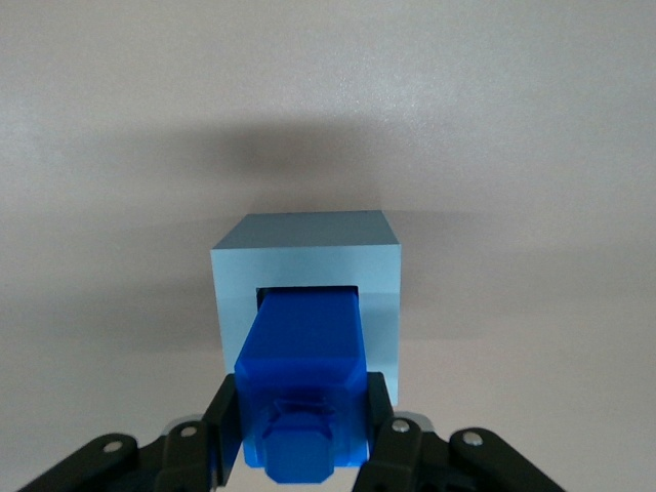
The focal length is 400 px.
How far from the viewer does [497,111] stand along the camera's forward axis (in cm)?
23.9

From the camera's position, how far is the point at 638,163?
0.246m

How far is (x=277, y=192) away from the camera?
254 mm

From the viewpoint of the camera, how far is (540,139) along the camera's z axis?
243 mm

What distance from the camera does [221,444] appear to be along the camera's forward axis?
0.115m

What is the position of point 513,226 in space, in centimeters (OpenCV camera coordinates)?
(11.9, -1.4, 25.9)

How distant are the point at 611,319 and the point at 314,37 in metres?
0.276

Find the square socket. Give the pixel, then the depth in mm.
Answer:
(308, 292), 193 mm

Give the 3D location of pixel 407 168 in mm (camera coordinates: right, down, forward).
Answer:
(47, -49, 249)

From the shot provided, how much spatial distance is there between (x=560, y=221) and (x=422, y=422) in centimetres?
20.2

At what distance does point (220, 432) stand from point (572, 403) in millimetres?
290

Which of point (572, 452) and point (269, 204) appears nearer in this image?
point (269, 204)

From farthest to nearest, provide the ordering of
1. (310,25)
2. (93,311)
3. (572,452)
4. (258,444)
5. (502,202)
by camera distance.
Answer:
(572,452)
(93,311)
(502,202)
(310,25)
(258,444)

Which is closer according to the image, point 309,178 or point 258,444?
point 258,444

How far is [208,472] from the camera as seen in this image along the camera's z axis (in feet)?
0.319

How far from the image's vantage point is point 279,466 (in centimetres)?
12.8

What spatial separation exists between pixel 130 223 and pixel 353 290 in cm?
16.4

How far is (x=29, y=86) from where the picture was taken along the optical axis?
0.237 m
